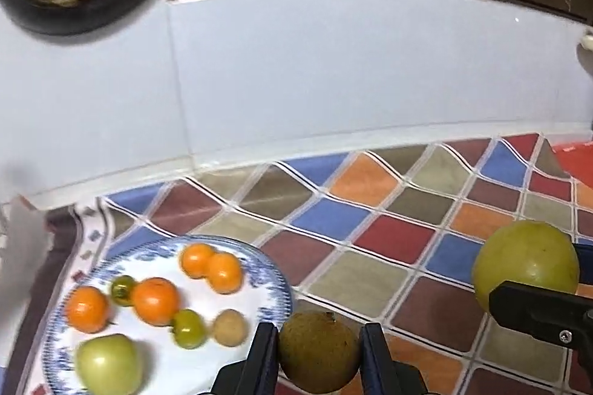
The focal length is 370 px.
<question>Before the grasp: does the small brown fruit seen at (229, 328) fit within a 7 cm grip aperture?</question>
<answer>Yes.</answer>
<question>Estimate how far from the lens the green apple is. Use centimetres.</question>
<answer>About 20.5 cm.</answer>
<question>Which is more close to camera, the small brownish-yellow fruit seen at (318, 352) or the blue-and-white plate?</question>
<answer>The small brownish-yellow fruit.</answer>
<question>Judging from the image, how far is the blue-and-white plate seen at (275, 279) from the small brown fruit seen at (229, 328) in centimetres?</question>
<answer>About 6.7 cm.</answer>
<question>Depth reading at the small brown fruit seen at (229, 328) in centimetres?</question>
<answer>About 25.6 cm.</answer>
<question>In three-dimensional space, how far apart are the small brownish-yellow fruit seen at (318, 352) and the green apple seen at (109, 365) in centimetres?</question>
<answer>About 17.4 cm.</answer>
